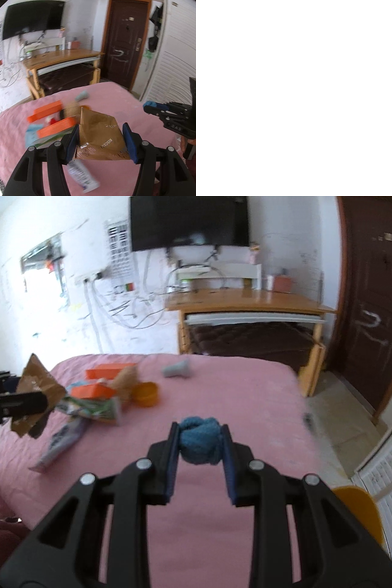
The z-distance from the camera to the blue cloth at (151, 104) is 19 cm.
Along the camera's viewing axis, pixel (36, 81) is 80 cm out.
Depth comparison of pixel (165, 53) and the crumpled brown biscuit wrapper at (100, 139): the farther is pixel (165, 53).
